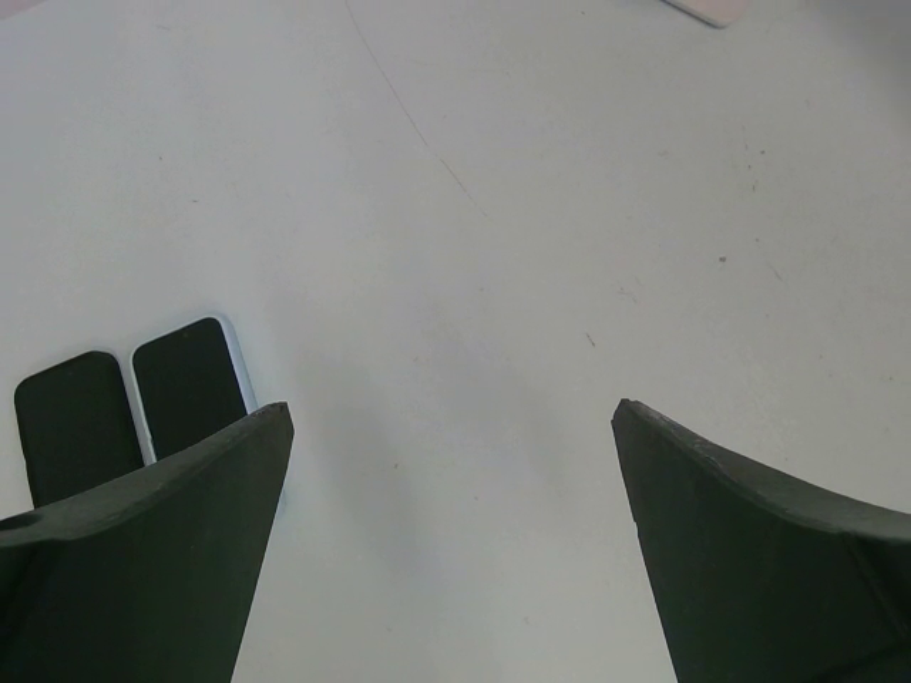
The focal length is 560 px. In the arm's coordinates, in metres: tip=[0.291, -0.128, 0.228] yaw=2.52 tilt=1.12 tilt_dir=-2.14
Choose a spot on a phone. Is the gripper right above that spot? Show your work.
Phone: pixel (74, 416)
Going straight down, the gripper lands at: (494, 452)
Offset right in the picture ≈ -0.288 m
Offset up in the picture ≈ 0.026 m
Picture right, in the arm's axes = (cos(yaw), sin(yaw)) = (cos(2.52), sin(2.52)) = (-0.813, 0.582)
Picture up, in the arm's axes = (-sin(yaw), cos(yaw)) = (-0.582, -0.813)
Move = offset right × picture right + offset up × picture up = -0.288 × (-0.813, 0.582) + 0.026 × (-0.582, -0.813) = (0.219, -0.189) m
New position = tip + move = (0.291, -0.128) + (0.219, -0.189) = (0.510, -0.317) m
Distance to move = √(0.219² + (-0.189)²) = 0.289 m
Lined up (within 0.02 m)? 0.289 ≥ 0.02, so no
